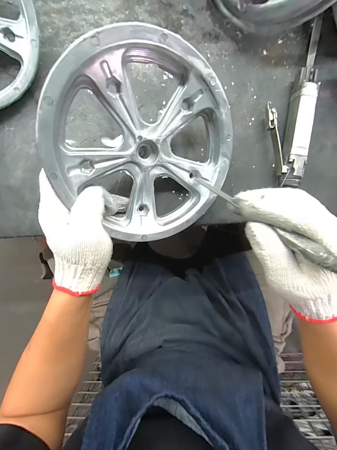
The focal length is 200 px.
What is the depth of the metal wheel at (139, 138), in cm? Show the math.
Edge pixels: (134, 21), (134, 241)
Physical span across the view: about 26.1 cm
Apparent span = 241 - 21 = 220 px
Distance from the camera = focal length * physical span / apparent span = 200 * 26.1 / 220 = 23.7 cm
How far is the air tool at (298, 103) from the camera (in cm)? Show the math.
Edge pixels: (320, 14), (290, 187)
Physical span across the view: about 24.6 cm
Apparent span = sqrt((320 - 290)^2 + (187 - 14)^2) = 176 px
Distance from the camera = focal length * physical span / apparent span = 200 * 24.6 / 176 = 28.0 cm
